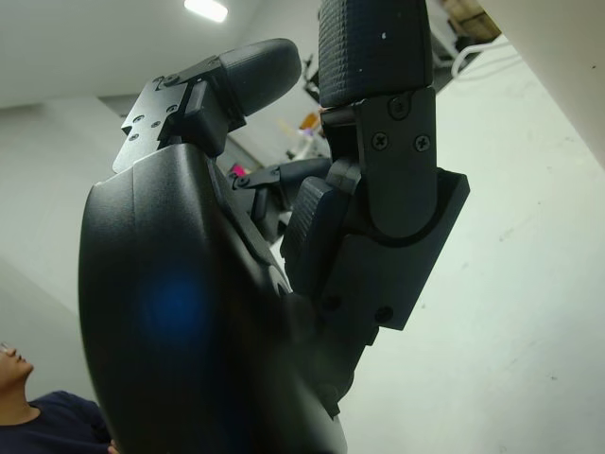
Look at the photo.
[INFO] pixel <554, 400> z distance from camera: 4.7 inches
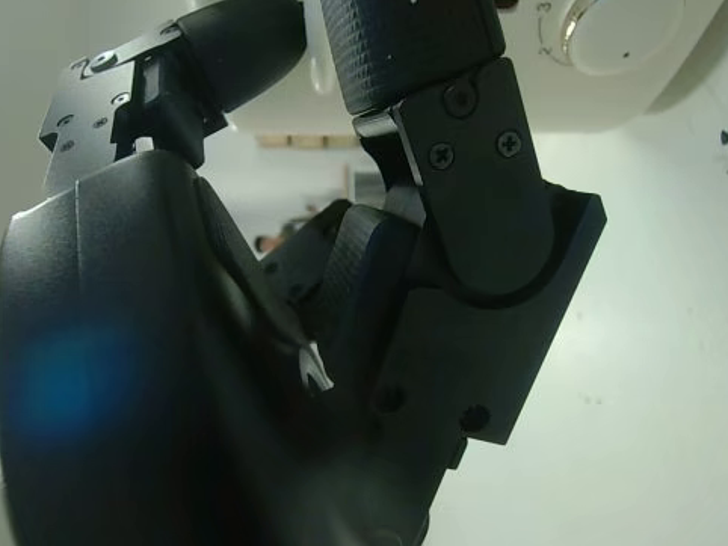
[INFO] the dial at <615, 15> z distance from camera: 4.8 inches
